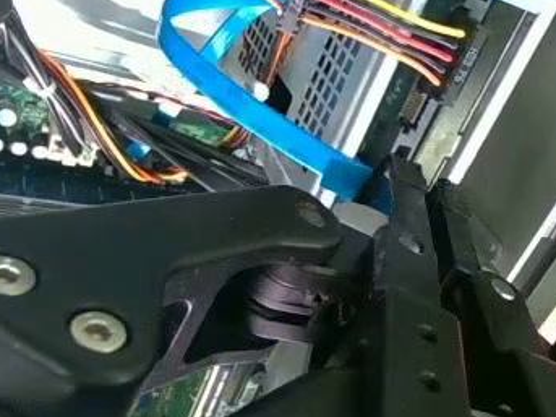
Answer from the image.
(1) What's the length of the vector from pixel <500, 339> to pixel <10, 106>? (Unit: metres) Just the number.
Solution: 0.257
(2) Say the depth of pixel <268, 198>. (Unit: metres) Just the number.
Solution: 0.110
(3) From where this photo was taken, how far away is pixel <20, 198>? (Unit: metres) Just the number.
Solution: 0.299
